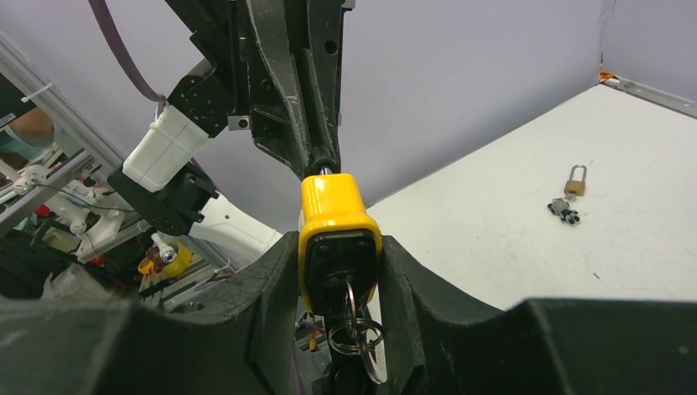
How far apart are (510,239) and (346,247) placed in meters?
0.599

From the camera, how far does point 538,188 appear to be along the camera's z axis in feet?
2.260

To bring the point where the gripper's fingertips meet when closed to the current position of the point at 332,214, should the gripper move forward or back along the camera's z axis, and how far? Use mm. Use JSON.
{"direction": "back", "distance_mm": 27}

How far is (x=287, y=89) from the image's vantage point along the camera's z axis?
19.0 centimetres

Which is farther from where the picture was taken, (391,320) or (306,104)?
(306,104)

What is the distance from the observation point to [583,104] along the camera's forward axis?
799mm

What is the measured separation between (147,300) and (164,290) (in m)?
0.054

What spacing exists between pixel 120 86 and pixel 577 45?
3.100 ft

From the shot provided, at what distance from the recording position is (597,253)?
1.823ft

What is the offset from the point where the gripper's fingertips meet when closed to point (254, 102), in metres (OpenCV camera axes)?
(-0.054, -0.077, 0.073)

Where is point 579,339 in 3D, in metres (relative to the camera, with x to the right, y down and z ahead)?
(0.021, 0.013, 0.031)

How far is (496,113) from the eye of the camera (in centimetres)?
85.0

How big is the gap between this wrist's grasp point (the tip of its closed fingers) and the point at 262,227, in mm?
429

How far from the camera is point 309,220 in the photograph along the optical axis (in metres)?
0.123

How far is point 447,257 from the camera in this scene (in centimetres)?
66.7

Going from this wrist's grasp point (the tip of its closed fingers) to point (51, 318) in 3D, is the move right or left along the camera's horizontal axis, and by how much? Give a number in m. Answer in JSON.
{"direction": "left", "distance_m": 0.024}

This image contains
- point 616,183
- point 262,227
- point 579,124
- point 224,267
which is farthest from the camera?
point 224,267

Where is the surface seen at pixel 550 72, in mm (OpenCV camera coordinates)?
(476, -289, 824)

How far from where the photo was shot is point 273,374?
0.088 m

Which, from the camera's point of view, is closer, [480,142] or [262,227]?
[262,227]

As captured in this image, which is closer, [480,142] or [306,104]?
[306,104]

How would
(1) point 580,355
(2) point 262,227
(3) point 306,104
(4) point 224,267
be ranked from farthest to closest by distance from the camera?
1. (4) point 224,267
2. (2) point 262,227
3. (3) point 306,104
4. (1) point 580,355

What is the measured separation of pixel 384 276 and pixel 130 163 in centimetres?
43.7

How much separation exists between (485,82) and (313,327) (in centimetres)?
63.7

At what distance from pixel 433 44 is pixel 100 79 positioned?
611mm

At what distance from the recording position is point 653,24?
2.245 ft

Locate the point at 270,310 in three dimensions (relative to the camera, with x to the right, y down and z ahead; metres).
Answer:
(-0.018, 0.027, 0.084)
